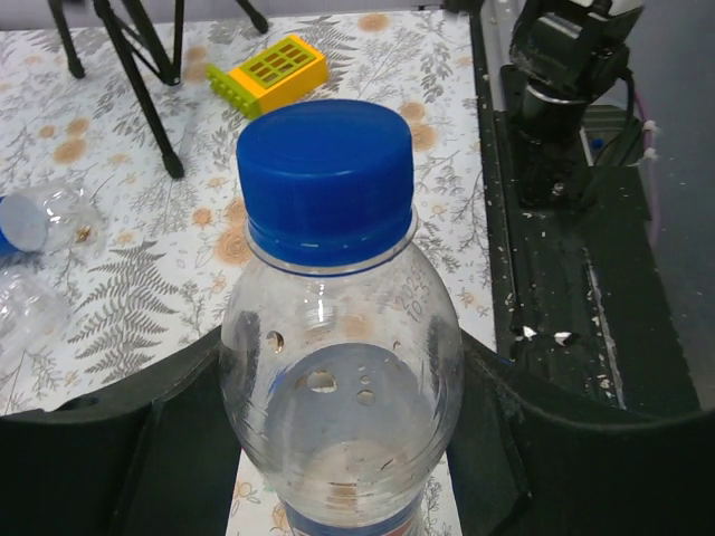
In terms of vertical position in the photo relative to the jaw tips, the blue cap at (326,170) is further up.
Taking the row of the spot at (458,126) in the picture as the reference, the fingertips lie below it.
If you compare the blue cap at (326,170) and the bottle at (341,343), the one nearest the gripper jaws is the bottle.
